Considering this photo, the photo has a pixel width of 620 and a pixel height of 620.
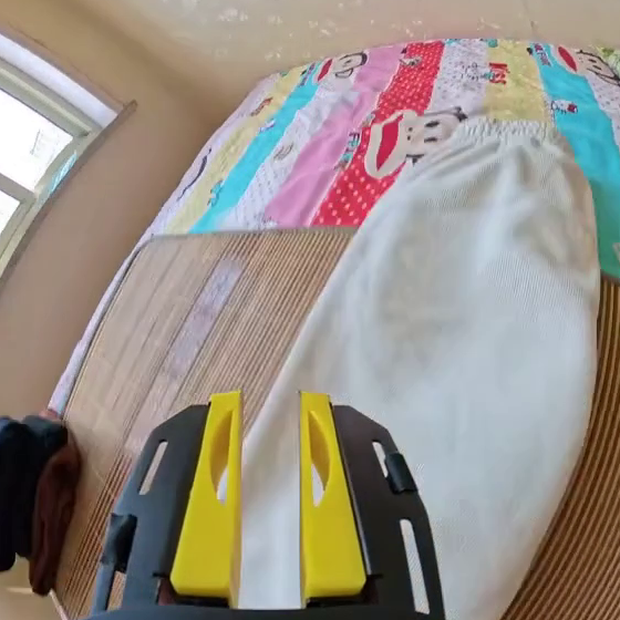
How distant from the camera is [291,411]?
260mm

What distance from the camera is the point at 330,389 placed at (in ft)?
0.84

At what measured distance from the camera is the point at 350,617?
35mm

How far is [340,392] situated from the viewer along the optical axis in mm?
248

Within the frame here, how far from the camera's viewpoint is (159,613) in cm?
3.1
